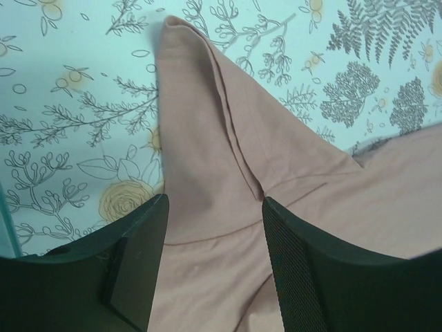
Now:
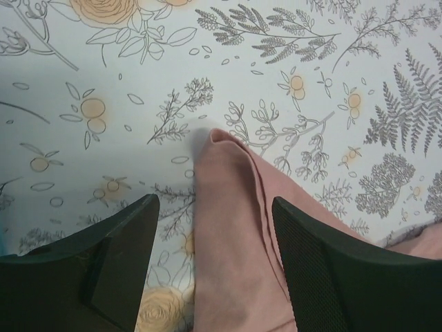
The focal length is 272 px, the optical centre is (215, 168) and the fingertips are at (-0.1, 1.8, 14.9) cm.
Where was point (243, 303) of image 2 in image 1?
[209, 192]
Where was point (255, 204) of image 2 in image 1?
[218, 100]
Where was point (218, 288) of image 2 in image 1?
[185, 179]
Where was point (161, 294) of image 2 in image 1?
[132, 187]
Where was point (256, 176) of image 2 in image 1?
[217, 75]
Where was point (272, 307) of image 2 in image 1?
[240, 203]
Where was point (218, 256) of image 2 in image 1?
[184, 150]
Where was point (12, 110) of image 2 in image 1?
out of view
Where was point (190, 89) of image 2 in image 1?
out of view
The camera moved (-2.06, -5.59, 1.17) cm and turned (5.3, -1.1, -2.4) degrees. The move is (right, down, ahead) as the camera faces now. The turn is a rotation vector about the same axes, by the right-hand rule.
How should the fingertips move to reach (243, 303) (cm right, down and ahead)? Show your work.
Match in image 1: (209, 192)
Lens distortion: small
Without the rotation = (209, 192) rotated by (-5.3, 1.1, 2.4) degrees = (213, 217)
Disparity in y = 217 - 303 = -86 px
Pixels from centre = 217 - 168 = 49 px
Depth = (focal length · move down - pixels from centre · move ahead) / disparity = (272 · (-5.59) - 49 · 1.17) / (-86) = (-1520.48 - 57.33) / (-86) = -1577.81 / (-86) = 18.3 cm
Right of the camera = (x - centre x) · depth / focal length = (243 - 215) · 18.3 / 272 = 1.9 cm
Down from the camera = (y - centre y) · depth / focal length = (303 - 168) · 18.3 / 272 = 9.1 cm
Offset = (right, down, depth) - fingertips = (1.9, 9.1, 18.3) - (-0.1, 1.8, 14.9) = (2.0, 7.3, 3.4) cm
Between the fingers? no
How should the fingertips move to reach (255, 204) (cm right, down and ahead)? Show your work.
Match in image 1: (218, 100)
Lens distortion: small
Without the rotation = (218, 100) rotated by (-5.3, 1.1, 2.4) degrees = (225, 126)
Disparity in y = 126 - 204 = -78 px
Pixels from centre = 126 - 168 = -42 px
Depth = (focal length · move down - pixels from centre · move ahead) / disparity = (272 · (-5.59) - (-42) · 1.17) / (-78) = (-1520.48 - (-49.14)) / (-78) = -1471.34 / (-78) = 18.9 cm
Right of the camera = (x - centre x) · depth / focal length = (255 - 215) · 18.9 / 272 = 2.8 cm
Down from the camera = (y - centre y) · depth / focal length = (204 - 168) · 18.9 / 272 = 2.5 cm
Offset = (right, down, depth) - fingertips = (2.8, 2.5, 18.9) - (-0.1, 1.8, 14.9) = (2.9, 0.7, 4.0) cm
Between the fingers? no
